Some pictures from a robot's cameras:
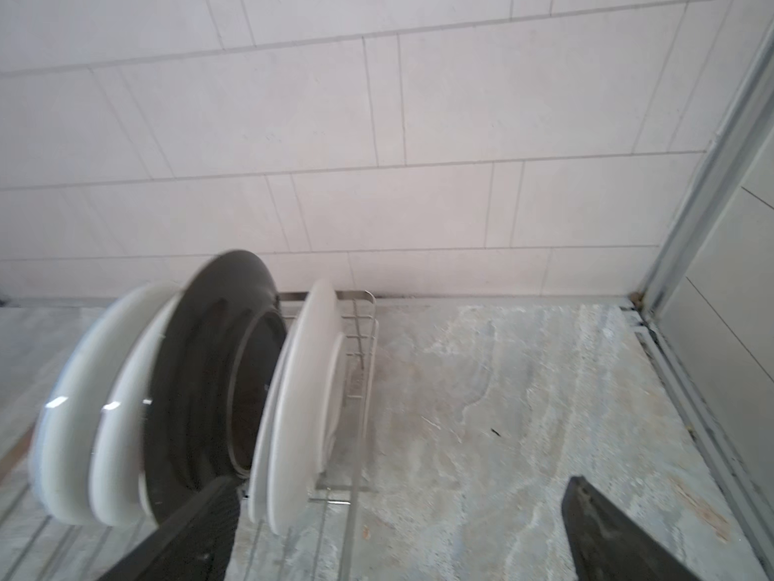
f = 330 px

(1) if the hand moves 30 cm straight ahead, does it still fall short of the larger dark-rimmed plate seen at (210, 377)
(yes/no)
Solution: No.
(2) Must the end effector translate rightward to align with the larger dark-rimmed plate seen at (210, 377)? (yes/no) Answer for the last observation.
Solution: No.
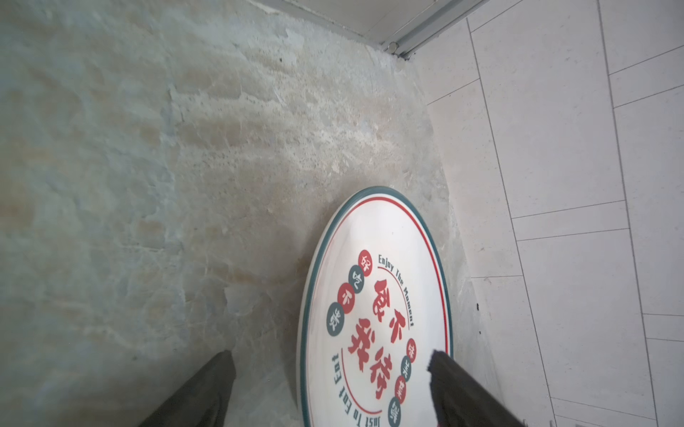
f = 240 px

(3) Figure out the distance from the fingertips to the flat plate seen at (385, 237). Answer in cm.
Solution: 11.9 cm.
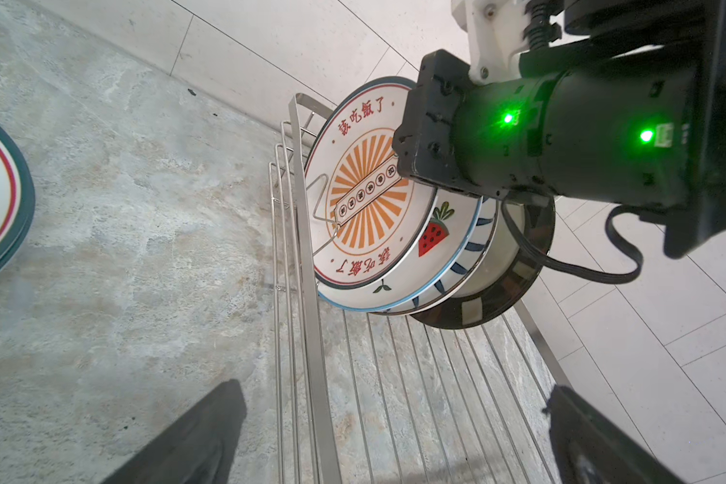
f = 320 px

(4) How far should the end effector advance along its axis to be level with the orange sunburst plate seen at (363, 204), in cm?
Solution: 21.3 cm.
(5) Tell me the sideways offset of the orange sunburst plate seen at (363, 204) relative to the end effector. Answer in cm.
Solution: 2.6 cm to the left.
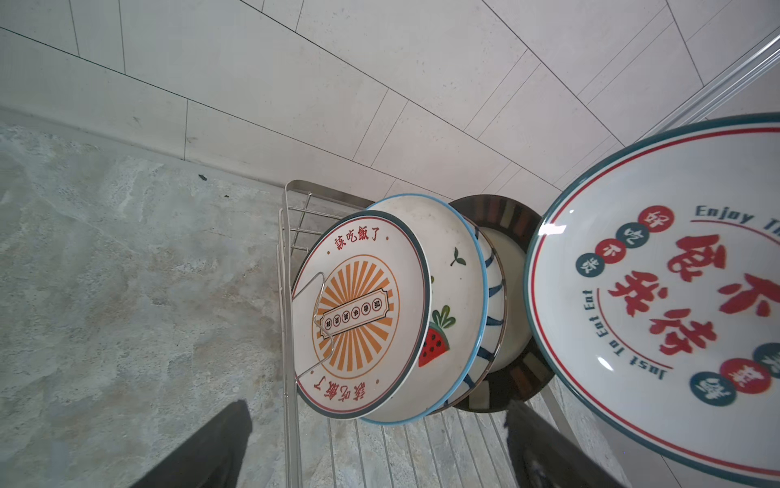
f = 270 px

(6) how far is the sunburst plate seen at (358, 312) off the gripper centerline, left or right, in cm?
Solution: 1.5 cm to the left.
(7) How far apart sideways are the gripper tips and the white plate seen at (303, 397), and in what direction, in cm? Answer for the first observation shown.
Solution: 5.5 cm to the left.
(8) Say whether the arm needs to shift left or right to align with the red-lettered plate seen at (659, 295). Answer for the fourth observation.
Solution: Right.
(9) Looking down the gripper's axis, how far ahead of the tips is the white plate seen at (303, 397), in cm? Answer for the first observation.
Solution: 11.1 cm.
